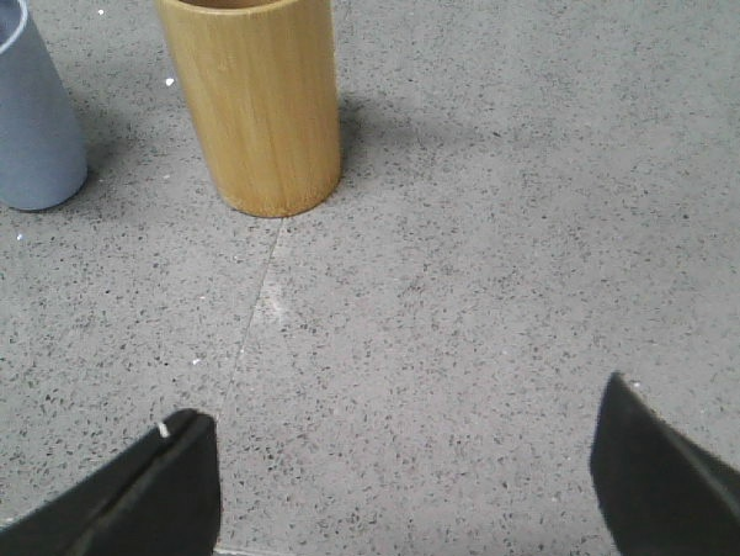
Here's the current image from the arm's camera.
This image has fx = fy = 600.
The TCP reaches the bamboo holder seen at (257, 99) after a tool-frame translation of 6.8 cm left, 5.0 cm up and 20.3 cm forward.
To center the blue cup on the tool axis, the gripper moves 19.0 cm left and 3.5 cm up.
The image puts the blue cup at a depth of 32.0 cm.
